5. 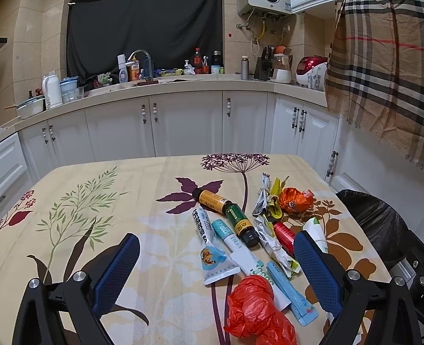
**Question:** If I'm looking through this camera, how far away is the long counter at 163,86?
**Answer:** The distance between the lens and the long counter at 163,86 is 0.990m.

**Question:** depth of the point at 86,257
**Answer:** As far as I can tell, the point at 86,257 is 0.206m from the camera.

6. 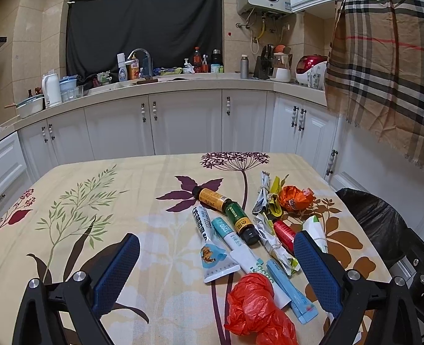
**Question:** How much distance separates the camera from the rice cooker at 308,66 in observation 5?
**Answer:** As far as I can tell, the rice cooker at 308,66 in observation 5 is 0.955m from the camera.

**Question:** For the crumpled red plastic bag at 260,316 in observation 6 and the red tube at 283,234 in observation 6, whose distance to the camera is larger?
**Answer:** Of the crumpled red plastic bag at 260,316 in observation 6 and the red tube at 283,234 in observation 6, the more remote from the camera is the red tube.

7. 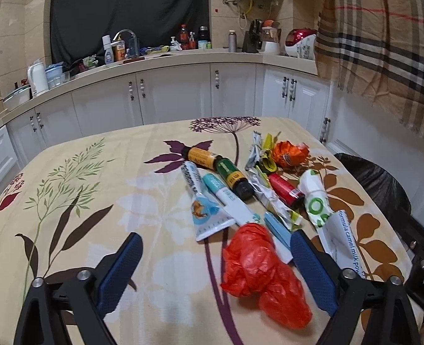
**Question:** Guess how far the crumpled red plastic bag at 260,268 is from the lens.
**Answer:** The distance from the camera to the crumpled red plastic bag at 260,268 is 0.115m.

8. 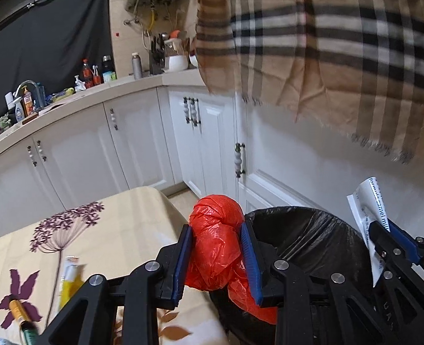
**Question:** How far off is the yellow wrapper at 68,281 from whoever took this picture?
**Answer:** The camera sees the yellow wrapper at 68,281 at a depth of 0.132m.

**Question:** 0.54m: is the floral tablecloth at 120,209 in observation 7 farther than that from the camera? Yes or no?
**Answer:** no

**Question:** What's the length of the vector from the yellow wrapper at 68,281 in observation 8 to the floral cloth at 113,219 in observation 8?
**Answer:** Measured point to point, the yellow wrapper at 68,281 in observation 8 and the floral cloth at 113,219 in observation 8 are 0.127m apart.

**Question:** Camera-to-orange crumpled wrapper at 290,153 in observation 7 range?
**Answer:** Seen from the camera, the orange crumpled wrapper at 290,153 in observation 7 lies at a depth of 0.262m.

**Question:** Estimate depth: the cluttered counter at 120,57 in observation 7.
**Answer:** The estimated depth of the cluttered counter at 120,57 in observation 7 from the camera is 1.263m.

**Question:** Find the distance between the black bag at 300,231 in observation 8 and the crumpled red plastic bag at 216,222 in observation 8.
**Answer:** A straight line from the black bag at 300,231 in observation 8 to the crumpled red plastic bag at 216,222 in observation 8 would be 0.291m long.

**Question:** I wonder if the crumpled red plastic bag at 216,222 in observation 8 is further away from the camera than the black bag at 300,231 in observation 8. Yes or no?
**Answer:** no

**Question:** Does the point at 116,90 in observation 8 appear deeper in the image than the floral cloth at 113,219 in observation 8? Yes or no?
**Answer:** yes

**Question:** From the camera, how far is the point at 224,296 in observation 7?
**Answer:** Looking through the camera, the point at 224,296 in observation 7 is about 0.137m away.

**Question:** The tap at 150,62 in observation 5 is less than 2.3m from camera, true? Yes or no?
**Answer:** yes

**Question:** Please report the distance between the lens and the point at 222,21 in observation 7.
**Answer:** The photo places the point at 222,21 in observation 7 at a depth of 1.267m.

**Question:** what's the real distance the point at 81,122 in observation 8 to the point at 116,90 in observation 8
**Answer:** From the point at 81,122 in observation 8 to the point at 116,90 in observation 8 it is 0.241m.

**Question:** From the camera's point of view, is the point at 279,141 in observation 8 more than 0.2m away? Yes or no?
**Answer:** yes

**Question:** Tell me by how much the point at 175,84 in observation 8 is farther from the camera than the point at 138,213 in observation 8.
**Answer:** Measured from the camera, the point at 175,84 in observation 8 sits behind the point at 138,213 in observation 8 by 0.519m.

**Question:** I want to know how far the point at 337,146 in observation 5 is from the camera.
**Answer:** The point at 337,146 in observation 5 has a depth from the camera of 0.658m.

